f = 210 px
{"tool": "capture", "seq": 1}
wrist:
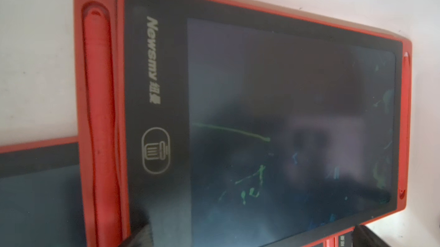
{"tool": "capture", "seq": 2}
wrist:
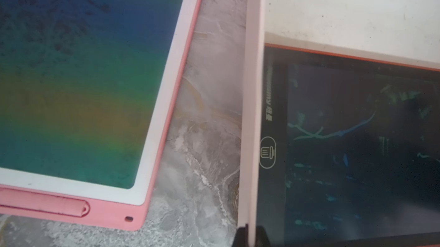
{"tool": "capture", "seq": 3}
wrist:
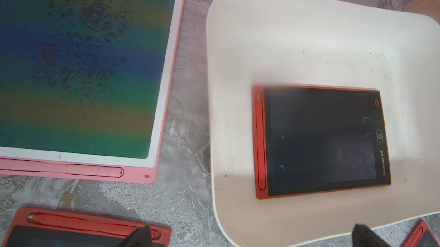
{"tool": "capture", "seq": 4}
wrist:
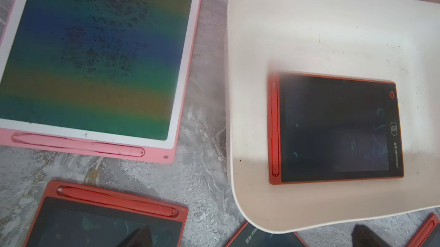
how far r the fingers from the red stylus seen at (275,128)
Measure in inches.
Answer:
7.6 inches
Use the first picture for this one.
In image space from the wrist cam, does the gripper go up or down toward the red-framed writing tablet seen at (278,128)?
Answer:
Up
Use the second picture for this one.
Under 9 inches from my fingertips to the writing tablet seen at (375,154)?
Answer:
Yes
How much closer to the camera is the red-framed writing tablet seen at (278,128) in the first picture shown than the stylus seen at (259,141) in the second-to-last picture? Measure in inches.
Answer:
5.9 inches
